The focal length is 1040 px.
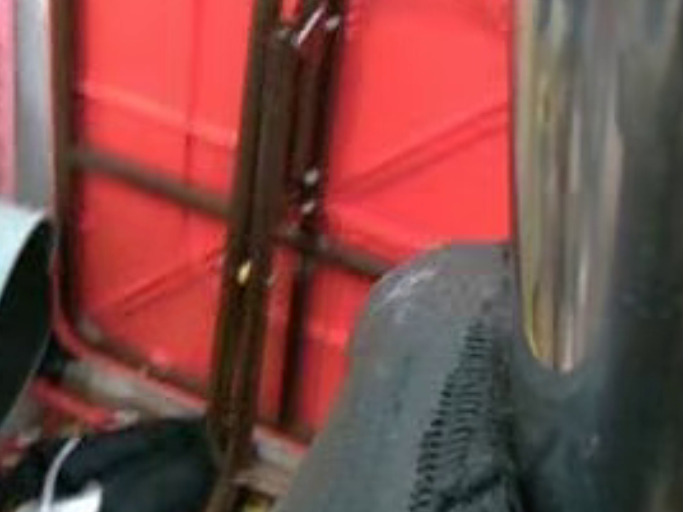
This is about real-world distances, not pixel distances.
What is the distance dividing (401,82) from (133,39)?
9.79 inches

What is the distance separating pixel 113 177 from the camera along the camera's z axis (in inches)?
38.52

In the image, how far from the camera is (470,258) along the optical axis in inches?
3.03

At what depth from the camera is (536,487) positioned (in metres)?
0.063

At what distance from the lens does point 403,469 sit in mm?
63

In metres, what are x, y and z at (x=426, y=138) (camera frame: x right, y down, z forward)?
(0.067, -0.092, 0.808)

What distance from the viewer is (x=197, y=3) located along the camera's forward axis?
851 millimetres

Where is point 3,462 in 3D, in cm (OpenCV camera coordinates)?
(-34.5, 21.1, 117.2)

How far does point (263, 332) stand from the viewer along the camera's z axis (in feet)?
2.985

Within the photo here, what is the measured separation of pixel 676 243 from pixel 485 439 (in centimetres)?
1.8

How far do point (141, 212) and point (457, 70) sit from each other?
358 millimetres

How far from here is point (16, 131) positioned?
108.3 cm

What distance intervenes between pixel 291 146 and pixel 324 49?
0.081m

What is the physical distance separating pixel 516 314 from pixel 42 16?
3.339ft

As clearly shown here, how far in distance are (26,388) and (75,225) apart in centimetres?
20.5

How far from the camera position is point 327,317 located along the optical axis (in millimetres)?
942

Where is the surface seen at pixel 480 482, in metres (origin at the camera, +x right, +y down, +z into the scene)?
(0.008, 0.013, 0.063)

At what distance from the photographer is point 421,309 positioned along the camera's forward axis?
0.074 metres
